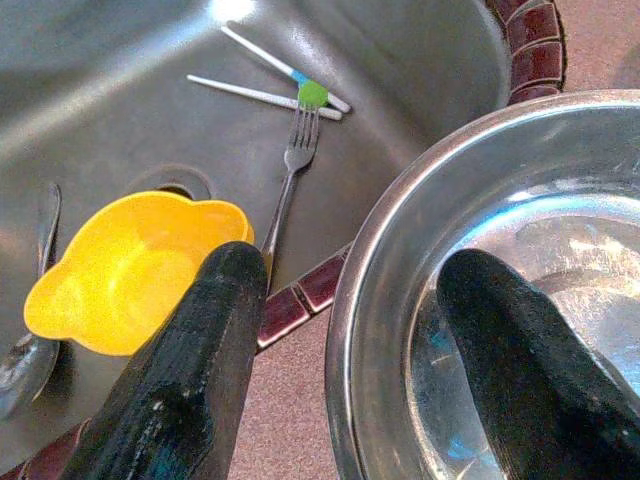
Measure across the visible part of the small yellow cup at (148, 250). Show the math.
Actual size: about 12.1 cm
Endpoints: (55, 339), (201, 201)
Size in the image = sqrt((201 - 55)^2 + (339 - 201)^2) = 201 px
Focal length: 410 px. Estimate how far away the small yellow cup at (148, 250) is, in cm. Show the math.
Depth = focal length * actual size / size in the image = 410 * 12.1 / 201 = 24.7 cm
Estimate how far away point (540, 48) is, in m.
0.16
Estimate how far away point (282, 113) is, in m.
0.35
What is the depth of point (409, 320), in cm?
12.5
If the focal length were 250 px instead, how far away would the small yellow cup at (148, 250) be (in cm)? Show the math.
Depth = focal length * actual size / size in the image = 250 * 12.1 / 201 = 15.0 cm
